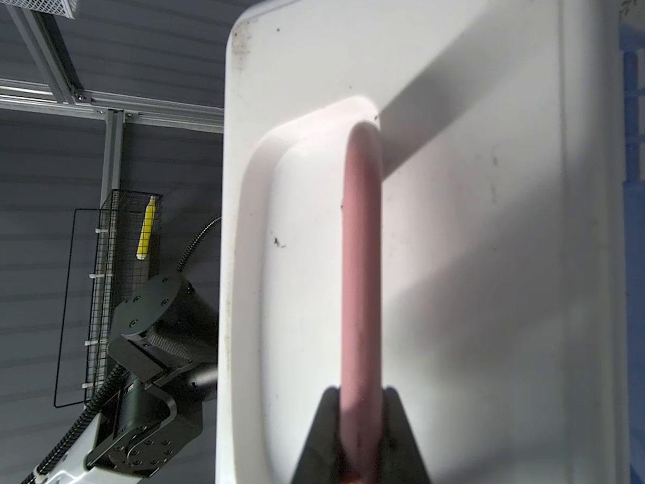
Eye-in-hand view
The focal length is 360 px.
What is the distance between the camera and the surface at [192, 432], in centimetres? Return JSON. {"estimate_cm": 35.0}
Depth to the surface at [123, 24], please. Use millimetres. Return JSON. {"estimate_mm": 651}
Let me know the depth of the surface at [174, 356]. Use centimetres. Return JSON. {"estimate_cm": 31.8}
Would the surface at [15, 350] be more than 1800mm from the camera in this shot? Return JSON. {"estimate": false}
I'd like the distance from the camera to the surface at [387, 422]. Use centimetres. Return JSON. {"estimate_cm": 8.0}
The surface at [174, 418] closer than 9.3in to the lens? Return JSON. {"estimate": false}
